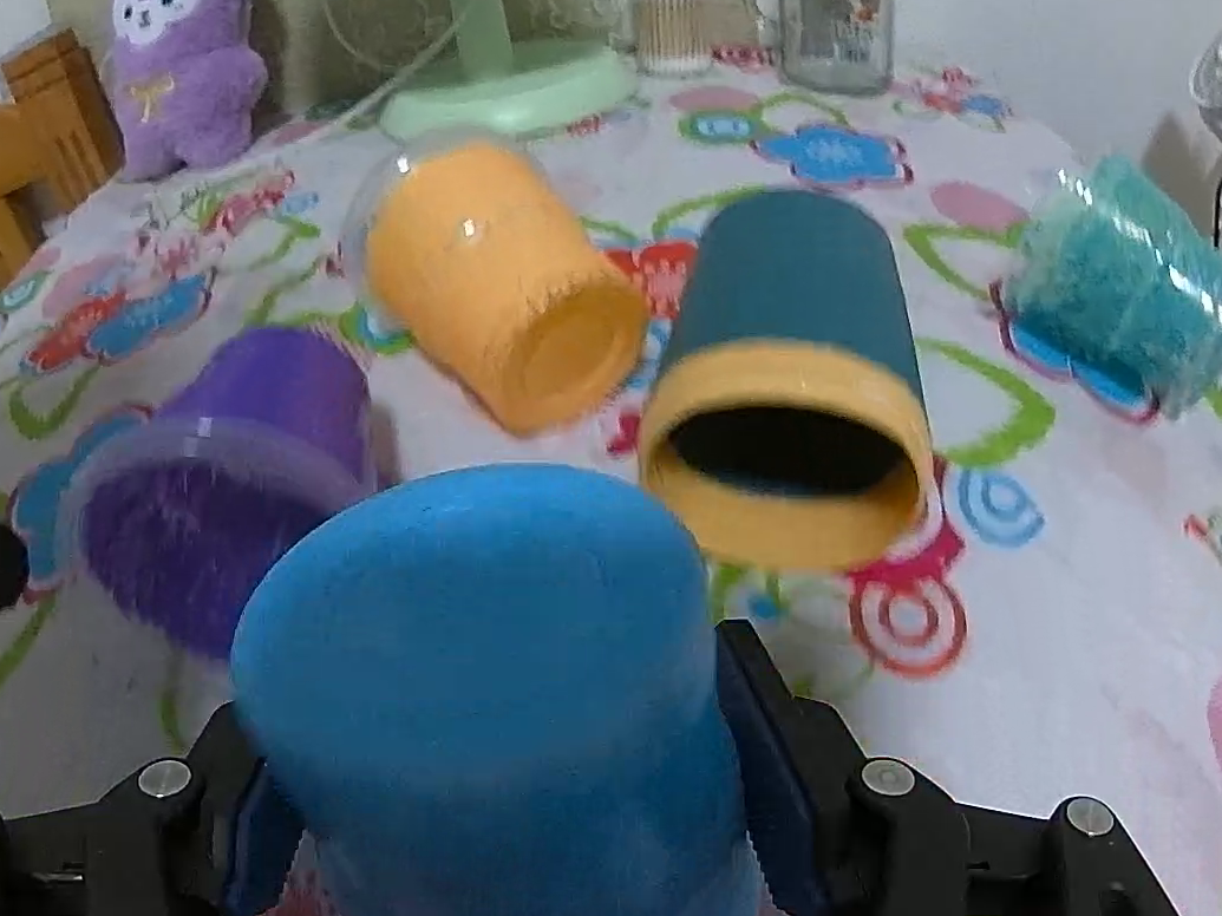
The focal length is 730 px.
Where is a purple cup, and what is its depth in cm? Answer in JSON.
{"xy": [244, 469], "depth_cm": 12.9}
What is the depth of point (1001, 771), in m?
0.120
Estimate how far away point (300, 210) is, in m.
0.376
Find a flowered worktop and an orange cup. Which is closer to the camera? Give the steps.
Flowered worktop: pixel (1123, 646), depth ≈ 13.0 cm
Orange cup: pixel (496, 277), depth ≈ 18.9 cm
Comparison: 13.0 < 18.9
Answer: flowered worktop
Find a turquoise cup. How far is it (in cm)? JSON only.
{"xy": [1123, 296], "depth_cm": 16.6}
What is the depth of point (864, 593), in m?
0.159
